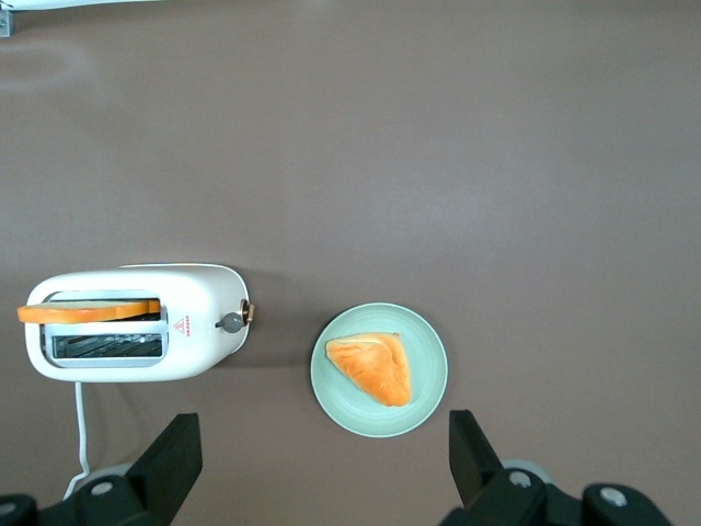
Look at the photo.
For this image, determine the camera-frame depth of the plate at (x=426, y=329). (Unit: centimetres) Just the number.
62.6
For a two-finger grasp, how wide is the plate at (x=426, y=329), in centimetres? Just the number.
20.1
